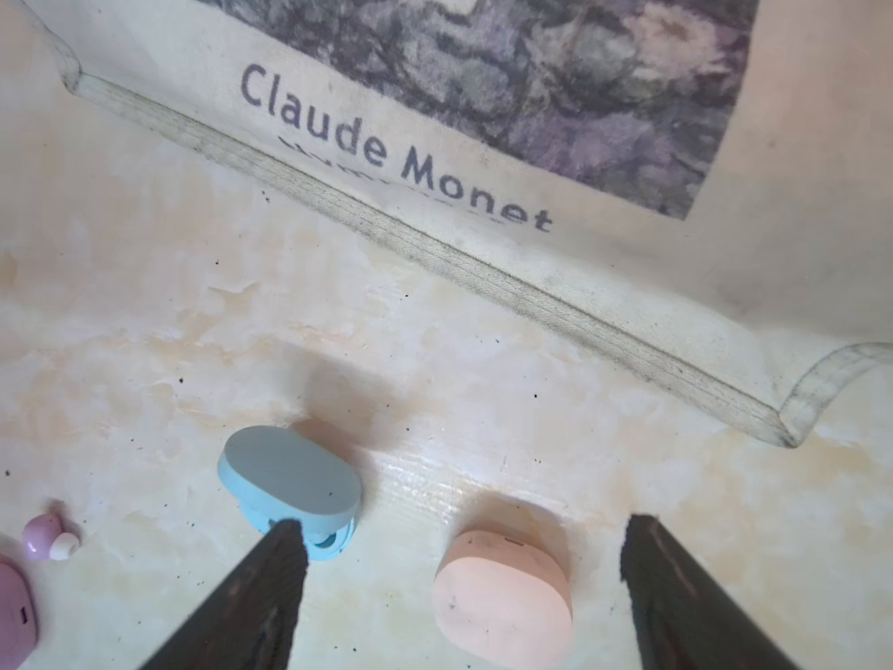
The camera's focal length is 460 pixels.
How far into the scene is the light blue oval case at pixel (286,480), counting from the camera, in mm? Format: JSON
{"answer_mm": 185}
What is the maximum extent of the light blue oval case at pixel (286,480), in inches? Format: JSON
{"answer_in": 2.4}
